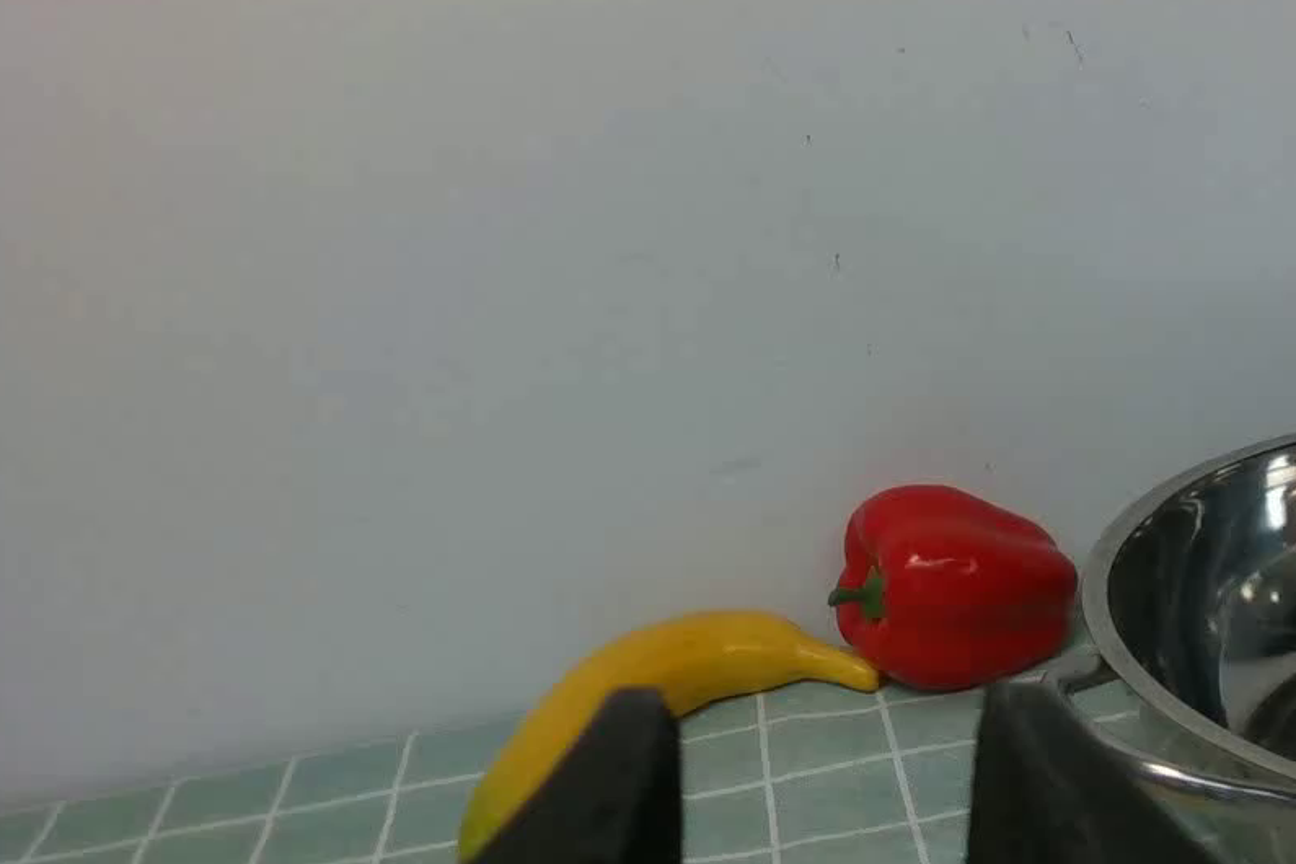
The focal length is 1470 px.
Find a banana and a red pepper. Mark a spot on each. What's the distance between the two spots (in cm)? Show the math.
Banana: pixel (711, 656), depth ≈ 61.7 cm
Red pepper: pixel (957, 582), depth ≈ 56.8 cm
Offset across the image ≈ 10.4 cm
Depth offset = 61.7 − 56.8 = 4.9 cm
Straight-line distance = √(offset across the image² + depth offset²) = √(10.4² + 4.9²) = 11.5 cm
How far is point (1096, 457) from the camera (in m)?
0.63
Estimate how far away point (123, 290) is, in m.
0.57
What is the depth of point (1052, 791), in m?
0.10
